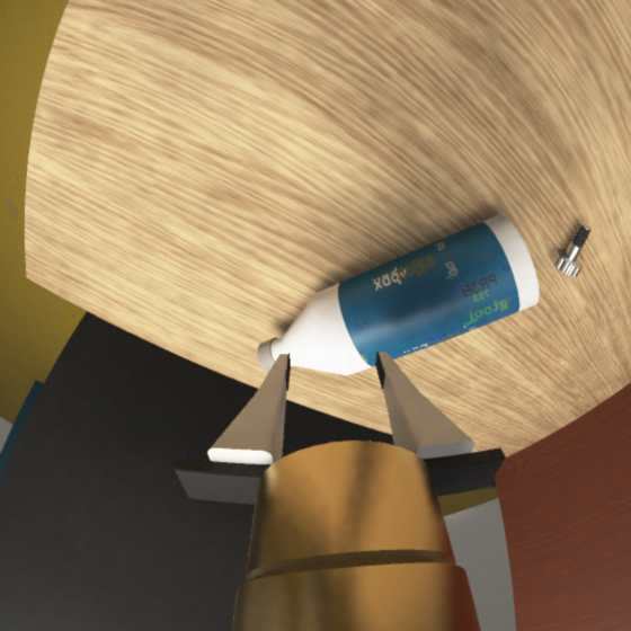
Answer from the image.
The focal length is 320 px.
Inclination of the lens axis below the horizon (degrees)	46
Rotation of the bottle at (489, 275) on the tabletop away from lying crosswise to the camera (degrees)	31
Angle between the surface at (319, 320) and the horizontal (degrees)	64
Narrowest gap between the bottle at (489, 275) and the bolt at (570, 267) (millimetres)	44
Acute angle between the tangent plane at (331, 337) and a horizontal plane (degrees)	40
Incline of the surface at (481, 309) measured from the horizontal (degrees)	6
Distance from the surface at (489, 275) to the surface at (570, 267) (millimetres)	109
